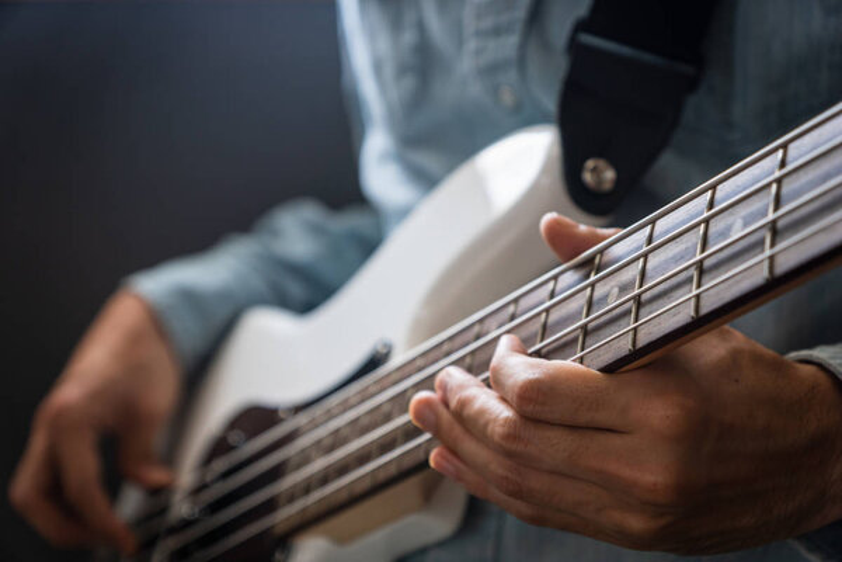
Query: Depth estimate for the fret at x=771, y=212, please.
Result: ~15.7 inches
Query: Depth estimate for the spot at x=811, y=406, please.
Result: ~17.2 inches
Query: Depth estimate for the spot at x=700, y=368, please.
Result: ~16.9 inches
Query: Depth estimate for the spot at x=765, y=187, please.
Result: ~15.9 inches
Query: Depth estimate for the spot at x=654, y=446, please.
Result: ~16.7 inches
